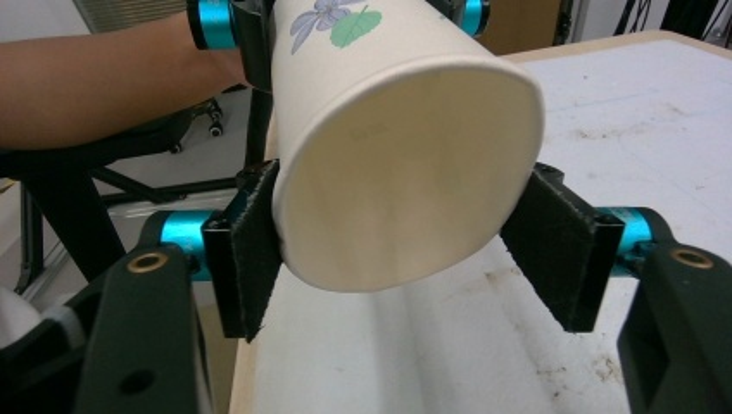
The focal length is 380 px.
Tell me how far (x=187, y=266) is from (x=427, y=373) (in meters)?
0.15

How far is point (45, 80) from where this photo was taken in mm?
293

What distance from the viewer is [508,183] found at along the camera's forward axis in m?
0.09

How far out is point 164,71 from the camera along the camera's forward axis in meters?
0.30

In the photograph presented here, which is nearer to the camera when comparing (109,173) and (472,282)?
(472,282)

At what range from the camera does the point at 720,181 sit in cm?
26.6

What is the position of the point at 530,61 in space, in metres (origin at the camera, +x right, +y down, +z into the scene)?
(0.215, -0.189, 0.485)

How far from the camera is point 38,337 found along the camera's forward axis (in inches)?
2.38

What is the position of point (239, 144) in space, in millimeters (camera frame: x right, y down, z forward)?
(-623, -308, 1848)

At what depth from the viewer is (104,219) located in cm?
39.7

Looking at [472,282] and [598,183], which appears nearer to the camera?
[472,282]

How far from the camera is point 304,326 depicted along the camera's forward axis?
21.7 cm

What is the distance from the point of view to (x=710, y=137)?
0.31 metres

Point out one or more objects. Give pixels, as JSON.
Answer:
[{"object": "cup", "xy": [406, 181]}]

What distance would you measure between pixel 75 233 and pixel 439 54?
45.4 centimetres

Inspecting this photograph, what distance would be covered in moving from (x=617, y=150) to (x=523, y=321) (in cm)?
19.8

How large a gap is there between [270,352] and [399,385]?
73 mm

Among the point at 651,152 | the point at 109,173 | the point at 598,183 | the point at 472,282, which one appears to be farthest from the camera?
the point at 109,173
